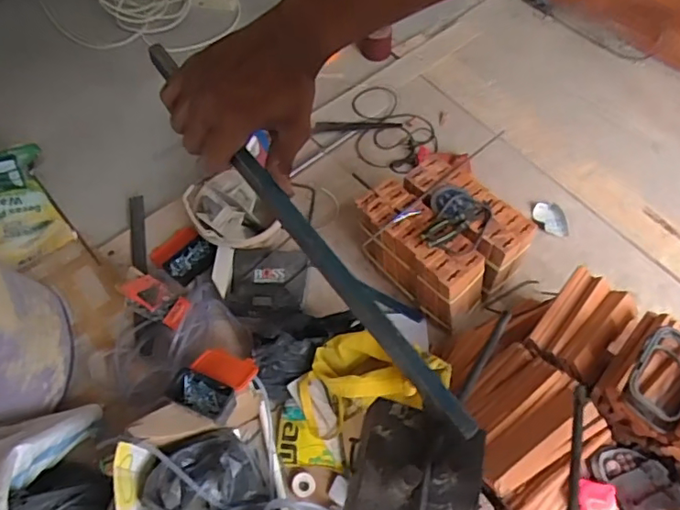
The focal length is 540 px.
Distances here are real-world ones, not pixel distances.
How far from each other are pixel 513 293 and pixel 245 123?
121.2 cm

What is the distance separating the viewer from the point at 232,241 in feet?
4.515

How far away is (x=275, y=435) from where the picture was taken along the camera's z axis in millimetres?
1290

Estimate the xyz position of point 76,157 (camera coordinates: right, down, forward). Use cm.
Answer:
(-84.0, -31.1, 173.2)

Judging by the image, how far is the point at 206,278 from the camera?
1413 mm

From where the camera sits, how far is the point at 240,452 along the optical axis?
111.9cm

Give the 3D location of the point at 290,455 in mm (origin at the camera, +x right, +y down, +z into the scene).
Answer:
(-112, 457, 1239)

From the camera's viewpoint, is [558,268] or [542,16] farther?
[542,16]

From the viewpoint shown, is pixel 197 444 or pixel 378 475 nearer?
pixel 378 475

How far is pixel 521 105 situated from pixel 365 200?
77.9 centimetres

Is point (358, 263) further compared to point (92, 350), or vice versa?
point (358, 263)

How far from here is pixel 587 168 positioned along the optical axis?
1.656 metres

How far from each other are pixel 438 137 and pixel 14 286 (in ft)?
4.197

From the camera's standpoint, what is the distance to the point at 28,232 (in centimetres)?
154.8

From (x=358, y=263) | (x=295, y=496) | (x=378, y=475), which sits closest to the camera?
(x=378, y=475)

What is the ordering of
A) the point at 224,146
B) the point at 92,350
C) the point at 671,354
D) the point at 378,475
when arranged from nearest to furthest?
1. the point at 378,475
2. the point at 224,146
3. the point at 671,354
4. the point at 92,350

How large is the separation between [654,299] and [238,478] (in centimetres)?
114.6

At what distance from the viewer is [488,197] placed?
1.354 m

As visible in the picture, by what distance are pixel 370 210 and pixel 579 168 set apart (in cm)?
73.5

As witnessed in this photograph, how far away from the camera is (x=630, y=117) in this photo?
5.665 ft

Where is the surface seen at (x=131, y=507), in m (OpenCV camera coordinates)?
(-0.392, 0.475, 1.022)

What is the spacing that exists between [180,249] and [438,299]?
73.1 cm

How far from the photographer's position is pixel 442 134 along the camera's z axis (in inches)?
69.57
